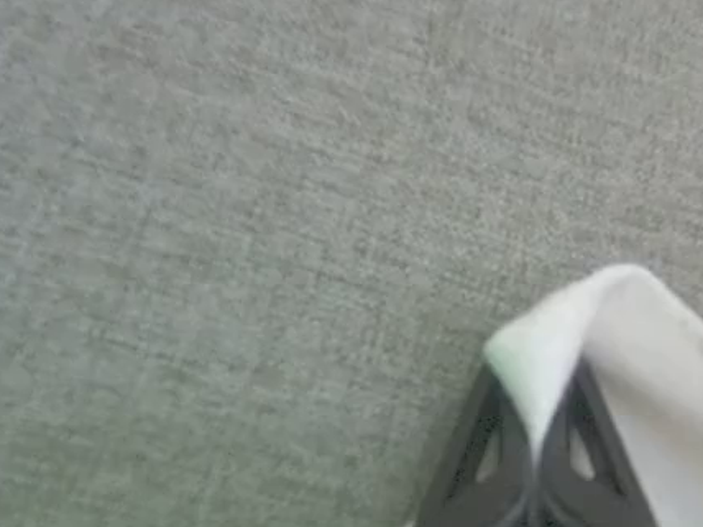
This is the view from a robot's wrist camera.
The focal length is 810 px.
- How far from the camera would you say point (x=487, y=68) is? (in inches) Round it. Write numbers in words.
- four inches
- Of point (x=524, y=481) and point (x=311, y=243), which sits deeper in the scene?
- point (x=311, y=243)
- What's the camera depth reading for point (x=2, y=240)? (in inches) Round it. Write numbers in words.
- four inches
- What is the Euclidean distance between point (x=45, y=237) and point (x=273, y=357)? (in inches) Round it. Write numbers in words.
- one inch
